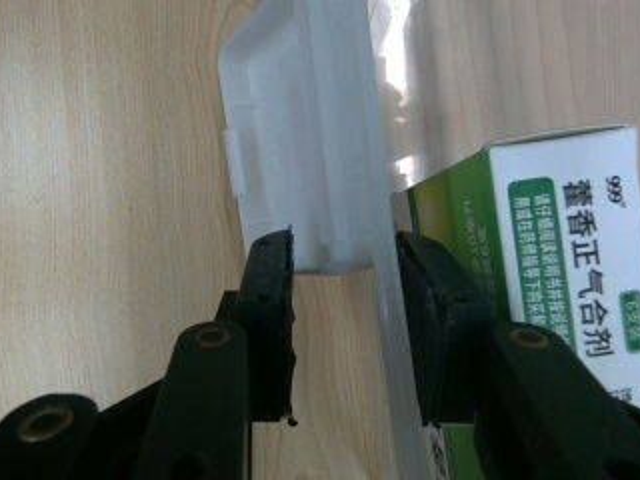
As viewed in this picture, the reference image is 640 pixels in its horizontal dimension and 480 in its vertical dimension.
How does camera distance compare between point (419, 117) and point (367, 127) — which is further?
point (419, 117)

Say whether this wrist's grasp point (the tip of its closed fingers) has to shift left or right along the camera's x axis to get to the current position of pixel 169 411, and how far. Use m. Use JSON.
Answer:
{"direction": "left", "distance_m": 0.024}

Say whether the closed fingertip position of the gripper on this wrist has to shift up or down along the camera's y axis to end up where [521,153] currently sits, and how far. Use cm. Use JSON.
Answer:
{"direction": "up", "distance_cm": 2.3}

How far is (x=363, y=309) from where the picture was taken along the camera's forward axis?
7.01 inches

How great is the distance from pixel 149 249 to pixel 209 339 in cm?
11.9

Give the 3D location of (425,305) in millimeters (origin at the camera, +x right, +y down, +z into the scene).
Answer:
(19, 12, 81)

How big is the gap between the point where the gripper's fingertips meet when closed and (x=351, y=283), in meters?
0.067

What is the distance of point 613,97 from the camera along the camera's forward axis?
182 millimetres

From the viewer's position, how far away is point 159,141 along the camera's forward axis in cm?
17.5

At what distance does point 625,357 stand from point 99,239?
0.573 ft

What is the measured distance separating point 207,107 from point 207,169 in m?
0.025

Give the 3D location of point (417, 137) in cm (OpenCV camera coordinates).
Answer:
(3.9, -4.2, 17.9)

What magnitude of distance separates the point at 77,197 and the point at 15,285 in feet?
0.144

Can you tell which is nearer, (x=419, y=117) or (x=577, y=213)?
(x=577, y=213)

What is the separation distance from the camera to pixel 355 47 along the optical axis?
0.073 meters

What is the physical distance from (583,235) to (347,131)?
50 mm

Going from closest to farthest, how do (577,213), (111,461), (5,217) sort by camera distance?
(111,461), (577,213), (5,217)

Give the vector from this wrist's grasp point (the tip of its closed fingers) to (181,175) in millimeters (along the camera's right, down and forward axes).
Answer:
(-62, -33, 63)

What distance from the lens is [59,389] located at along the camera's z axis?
17.3cm

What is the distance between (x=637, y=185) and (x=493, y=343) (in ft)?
0.151

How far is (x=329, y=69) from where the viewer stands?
74mm

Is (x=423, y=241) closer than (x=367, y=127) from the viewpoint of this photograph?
No

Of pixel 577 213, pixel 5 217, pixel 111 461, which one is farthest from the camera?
pixel 5 217

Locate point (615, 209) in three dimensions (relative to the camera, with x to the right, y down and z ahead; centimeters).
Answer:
(5.6, -0.6, 8.4)

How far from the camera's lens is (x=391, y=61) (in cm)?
17.9

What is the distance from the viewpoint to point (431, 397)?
79mm

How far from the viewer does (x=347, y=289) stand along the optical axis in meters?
0.178
